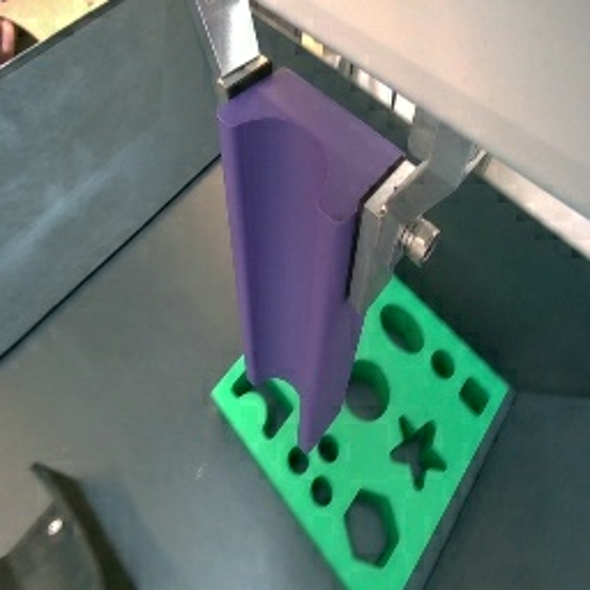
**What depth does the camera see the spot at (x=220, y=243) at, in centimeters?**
It's about 52.4 cm away.

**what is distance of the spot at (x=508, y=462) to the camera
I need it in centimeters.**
39.1 cm, roughly.

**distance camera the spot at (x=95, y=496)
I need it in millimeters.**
I'd estimate 396 mm.

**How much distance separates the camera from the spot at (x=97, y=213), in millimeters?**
That's 500 mm.

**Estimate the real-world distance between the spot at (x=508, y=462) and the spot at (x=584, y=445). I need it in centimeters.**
6.9 cm

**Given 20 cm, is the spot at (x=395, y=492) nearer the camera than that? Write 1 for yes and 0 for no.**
0

